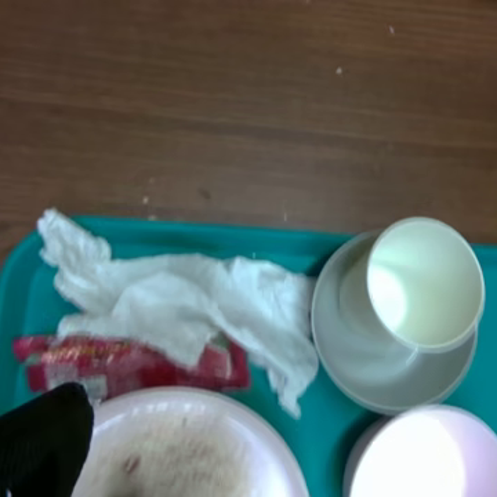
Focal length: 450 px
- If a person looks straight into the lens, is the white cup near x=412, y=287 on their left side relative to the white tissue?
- Yes
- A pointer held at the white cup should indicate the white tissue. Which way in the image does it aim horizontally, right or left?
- Left
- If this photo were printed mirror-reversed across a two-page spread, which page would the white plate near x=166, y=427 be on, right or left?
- Right
